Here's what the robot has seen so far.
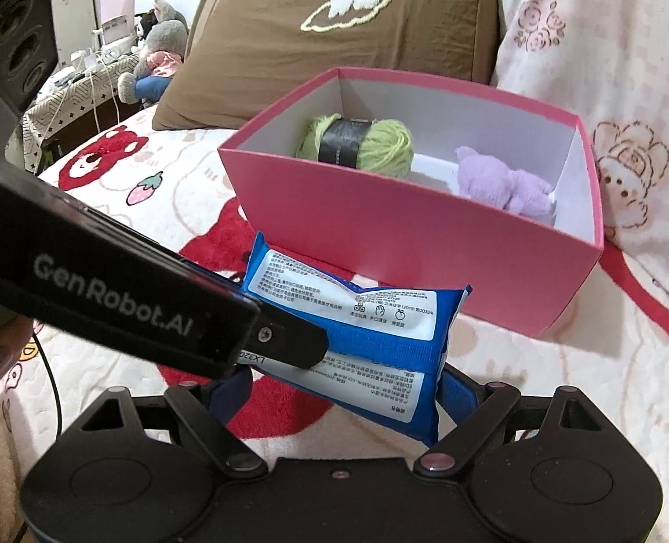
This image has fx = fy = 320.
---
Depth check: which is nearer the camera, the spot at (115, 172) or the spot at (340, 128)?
the spot at (340, 128)
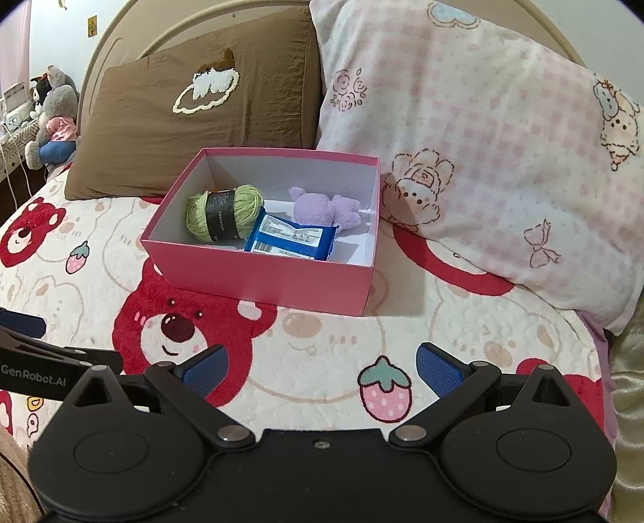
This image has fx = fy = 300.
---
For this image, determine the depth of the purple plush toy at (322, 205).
about 426 mm
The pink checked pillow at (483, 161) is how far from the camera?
about 344 mm
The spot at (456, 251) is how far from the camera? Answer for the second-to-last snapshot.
about 192 mm
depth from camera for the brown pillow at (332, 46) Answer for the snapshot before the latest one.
about 354 mm
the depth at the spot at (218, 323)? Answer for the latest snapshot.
about 358 mm
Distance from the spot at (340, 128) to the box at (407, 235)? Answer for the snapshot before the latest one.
about 151 mm
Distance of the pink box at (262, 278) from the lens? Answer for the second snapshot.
about 330 mm
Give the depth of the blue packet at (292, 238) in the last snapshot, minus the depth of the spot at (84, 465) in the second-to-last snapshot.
357 mm
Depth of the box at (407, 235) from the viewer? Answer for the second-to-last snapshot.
about 205 mm
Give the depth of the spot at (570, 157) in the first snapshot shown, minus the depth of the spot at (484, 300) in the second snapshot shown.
-135 mm
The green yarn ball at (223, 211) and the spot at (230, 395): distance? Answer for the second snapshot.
about 238 mm
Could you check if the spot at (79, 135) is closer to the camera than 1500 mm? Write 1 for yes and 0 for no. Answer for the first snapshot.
1
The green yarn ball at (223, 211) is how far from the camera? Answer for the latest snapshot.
about 388 mm
